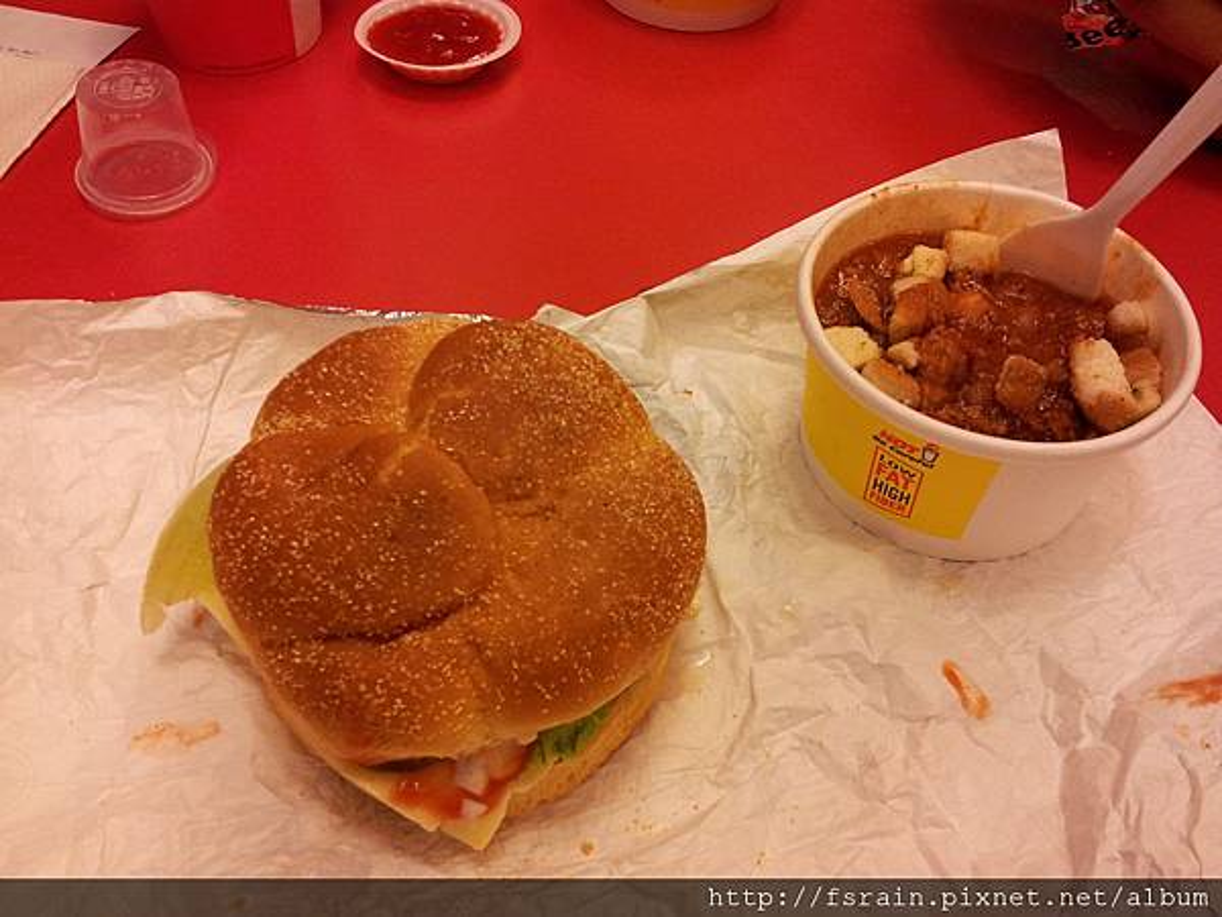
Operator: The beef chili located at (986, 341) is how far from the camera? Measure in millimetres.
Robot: Close to 432 mm.
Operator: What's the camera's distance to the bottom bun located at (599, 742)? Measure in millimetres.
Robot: The camera is 396 mm from the bottom bun located at (599, 742).
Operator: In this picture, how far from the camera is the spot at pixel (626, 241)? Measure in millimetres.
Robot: Around 522 mm.
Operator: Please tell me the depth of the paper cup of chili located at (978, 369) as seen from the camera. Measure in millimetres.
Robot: 426 mm.
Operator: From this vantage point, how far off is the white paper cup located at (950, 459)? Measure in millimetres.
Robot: It's about 419 mm away.
